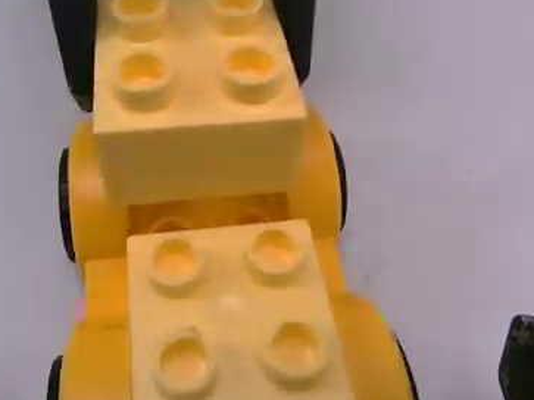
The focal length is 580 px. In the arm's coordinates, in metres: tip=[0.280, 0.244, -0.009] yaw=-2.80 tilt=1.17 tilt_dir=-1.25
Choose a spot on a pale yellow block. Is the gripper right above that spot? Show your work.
Pale yellow block: pixel (240, 384)
Spot straight below the gripper: (222, 352)
Error right in the image ≈ 0.002 m
Error up in the image ≈ -0.009 m
Image right, in the arm's axes = (cos(yaw), sin(yaw)) = (cos(-2.80), sin(-2.80)) = (-0.942, -0.335)
Image up, in the arm's axes = (-sin(yaw), cos(yaw)) = (0.335, -0.942)
Move = error right × image right + error up × image up = 0.002 × (-0.942, -0.335) + (-0.009) × (0.335, -0.942) = (-0.005, 0.008) m
Goal = tip + move = (0.280, 0.244) + (-0.005, 0.008) = (0.275, 0.252) m
Length of the move = √((-0.005)² + 0.008²) = 0.009 m
Lined up (within 0.02 m)? 0.009 < 0.02, so yes
